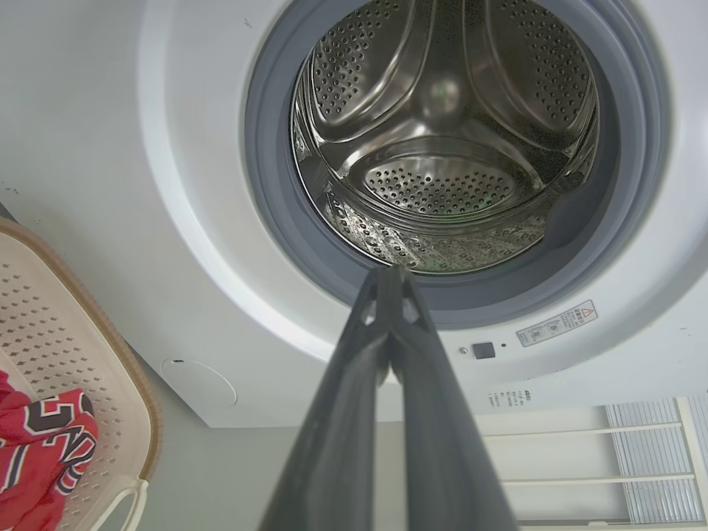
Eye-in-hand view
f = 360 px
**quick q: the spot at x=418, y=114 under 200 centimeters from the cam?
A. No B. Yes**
B

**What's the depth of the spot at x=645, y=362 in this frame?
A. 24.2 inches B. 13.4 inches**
B

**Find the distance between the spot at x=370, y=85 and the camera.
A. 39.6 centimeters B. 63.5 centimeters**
B

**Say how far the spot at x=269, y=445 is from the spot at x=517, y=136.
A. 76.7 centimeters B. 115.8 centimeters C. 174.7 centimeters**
A

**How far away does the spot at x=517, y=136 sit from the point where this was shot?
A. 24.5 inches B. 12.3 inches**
A

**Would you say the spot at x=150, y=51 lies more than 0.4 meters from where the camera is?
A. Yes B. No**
B

